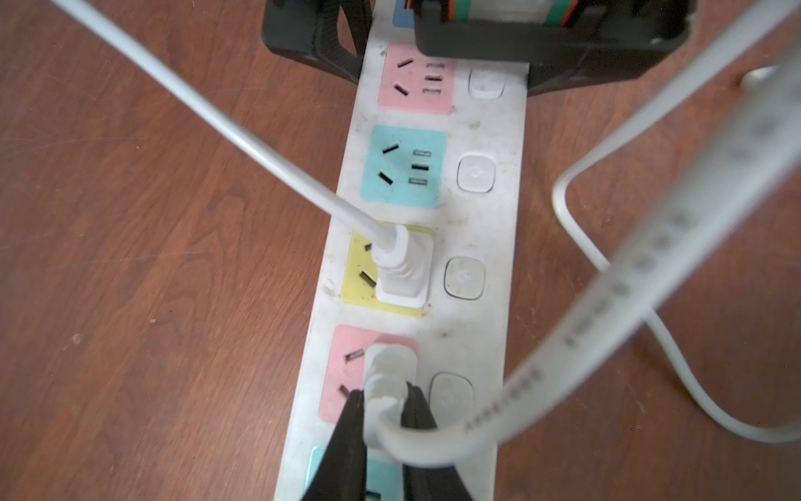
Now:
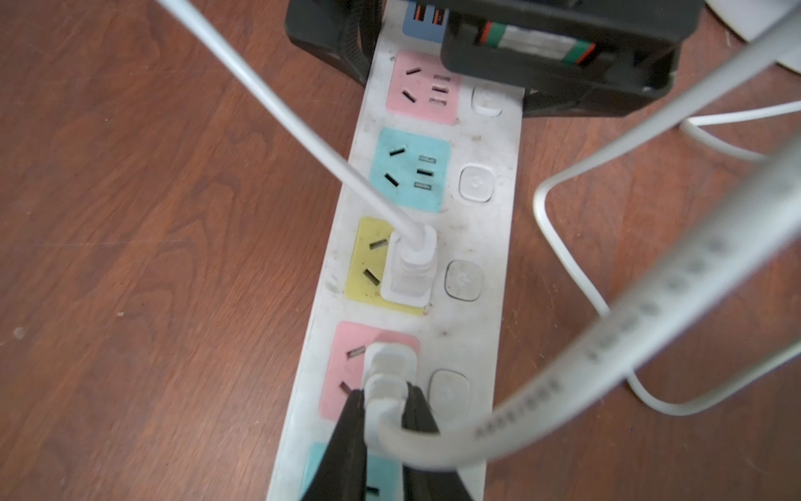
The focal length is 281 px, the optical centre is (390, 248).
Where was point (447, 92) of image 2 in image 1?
[441, 79]
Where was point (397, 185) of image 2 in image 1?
[391, 183]
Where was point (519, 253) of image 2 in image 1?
[536, 245]
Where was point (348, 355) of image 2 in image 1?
[347, 358]
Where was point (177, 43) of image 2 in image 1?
[193, 69]
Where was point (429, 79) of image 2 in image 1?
[422, 68]
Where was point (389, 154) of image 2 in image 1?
[382, 152]
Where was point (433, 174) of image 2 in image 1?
[429, 168]
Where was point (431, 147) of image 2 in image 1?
[426, 140]
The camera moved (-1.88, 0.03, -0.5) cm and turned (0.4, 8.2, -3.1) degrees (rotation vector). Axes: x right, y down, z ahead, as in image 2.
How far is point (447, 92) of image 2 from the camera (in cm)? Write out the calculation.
Match in image 1: (441, 79)
Lens distortion: small, but non-square pixels can throw off triangulation
Estimated depth: about 13.0 cm
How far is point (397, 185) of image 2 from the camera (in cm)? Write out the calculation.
Match in image 1: (391, 183)
Lens distortion: small
With the camera's turn undone = (391, 183) rotated by (-0.4, -8.2, 3.1) degrees = (354, 184)
Parallax in x = 354 - 397 = -43 px
Pixels from centre = 354 - 390 = -36 px
Depth = (focal length * move right - pixels from centre * move ahead) / parallax = (281 * (-1.88) - (-36) * (-0.5)) / (-43) = (-528.28 - 18) / (-43) = -546.28 / (-43) = 12.7 cm
